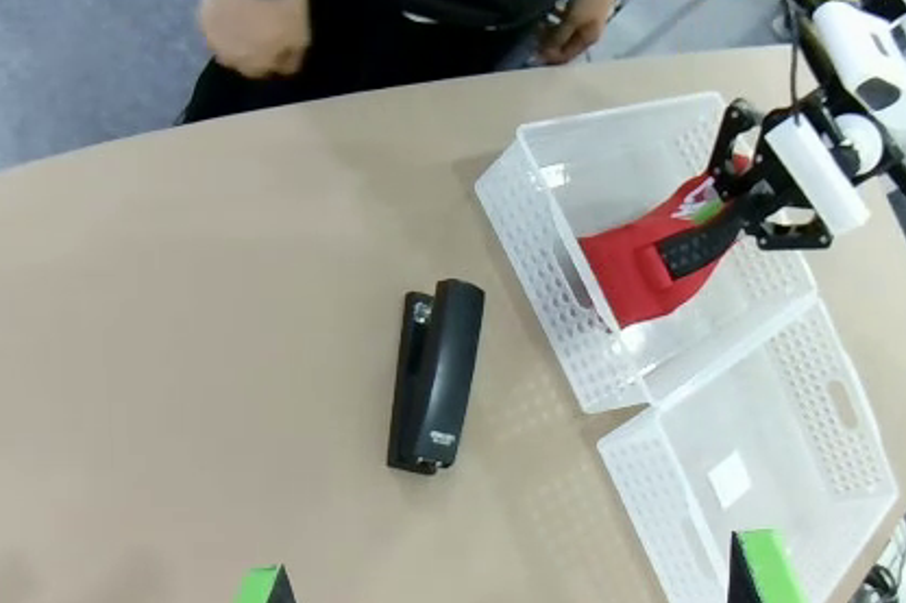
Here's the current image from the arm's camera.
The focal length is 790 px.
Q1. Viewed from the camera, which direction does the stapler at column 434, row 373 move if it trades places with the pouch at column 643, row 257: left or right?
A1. Right

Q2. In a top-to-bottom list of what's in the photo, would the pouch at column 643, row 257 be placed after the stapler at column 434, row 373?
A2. No

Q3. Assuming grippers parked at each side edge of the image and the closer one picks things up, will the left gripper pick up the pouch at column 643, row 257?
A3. No

